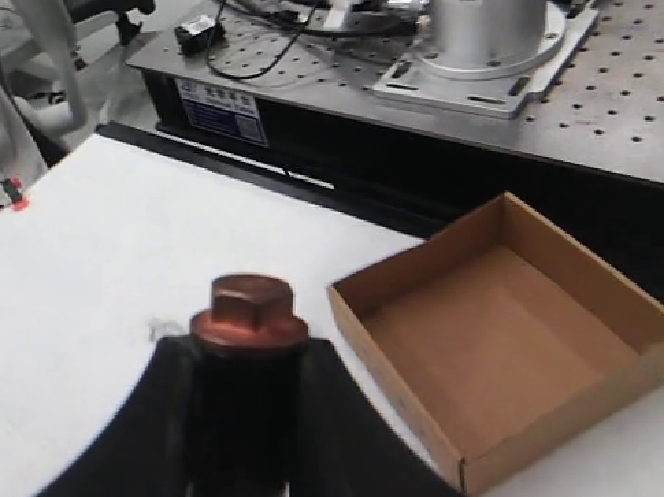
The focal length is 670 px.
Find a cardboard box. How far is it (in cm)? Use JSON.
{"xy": [500, 336], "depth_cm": 44.7}
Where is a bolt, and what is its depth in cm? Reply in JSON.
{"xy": [251, 316], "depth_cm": 10.5}
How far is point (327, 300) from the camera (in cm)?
51.0
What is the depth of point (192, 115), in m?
0.75
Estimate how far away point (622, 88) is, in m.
0.51
